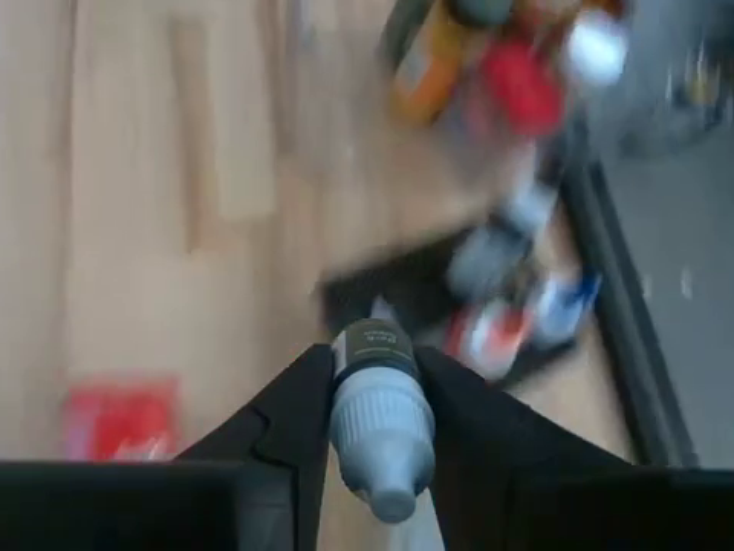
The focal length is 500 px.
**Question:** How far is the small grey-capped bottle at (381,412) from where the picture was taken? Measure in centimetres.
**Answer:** Close to 8.1 cm.

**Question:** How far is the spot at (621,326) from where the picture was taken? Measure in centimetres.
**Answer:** Close to 39.9 cm.

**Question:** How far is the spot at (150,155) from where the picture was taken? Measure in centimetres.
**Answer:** Close to 32.6 cm.

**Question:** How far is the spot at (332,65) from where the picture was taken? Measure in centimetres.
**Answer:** Close to 40.3 cm.

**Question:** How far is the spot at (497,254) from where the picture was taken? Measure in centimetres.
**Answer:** Close to 32.8 cm.

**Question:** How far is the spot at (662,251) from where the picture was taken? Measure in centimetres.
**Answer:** Close to 45.0 cm.

